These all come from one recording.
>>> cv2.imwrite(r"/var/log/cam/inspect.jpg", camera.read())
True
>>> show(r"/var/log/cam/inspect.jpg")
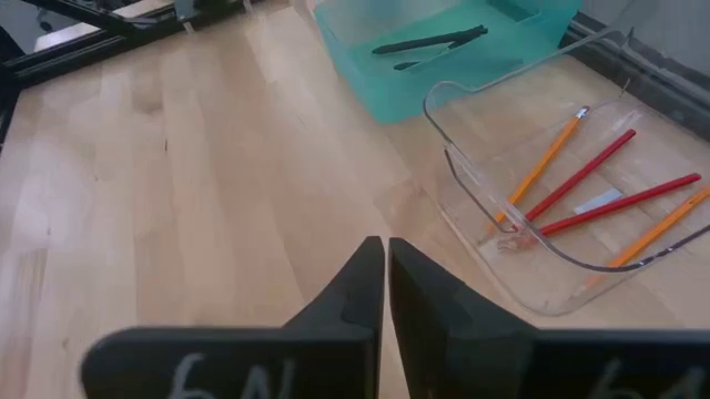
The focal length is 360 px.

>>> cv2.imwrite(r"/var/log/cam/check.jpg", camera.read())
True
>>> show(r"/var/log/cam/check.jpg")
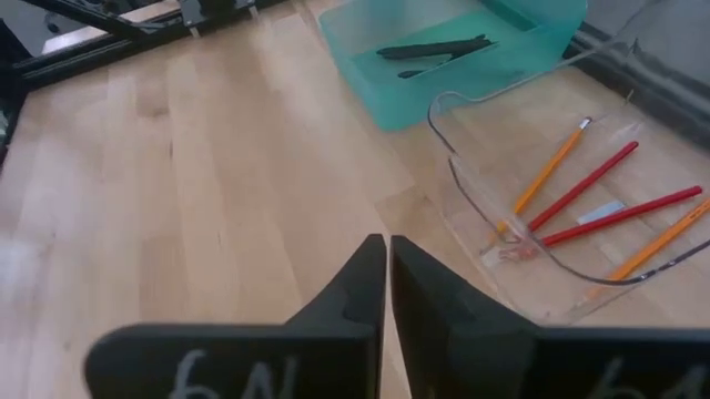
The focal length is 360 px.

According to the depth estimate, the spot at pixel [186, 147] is 43.2 cm from the camera.
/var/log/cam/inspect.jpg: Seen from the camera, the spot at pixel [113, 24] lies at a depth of 57.4 cm.
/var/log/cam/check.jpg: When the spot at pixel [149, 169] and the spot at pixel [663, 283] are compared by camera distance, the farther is the spot at pixel [149, 169].
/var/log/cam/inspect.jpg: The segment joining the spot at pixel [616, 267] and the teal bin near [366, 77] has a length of 26.8 cm.
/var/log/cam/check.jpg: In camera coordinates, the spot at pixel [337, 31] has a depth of 47.2 cm.
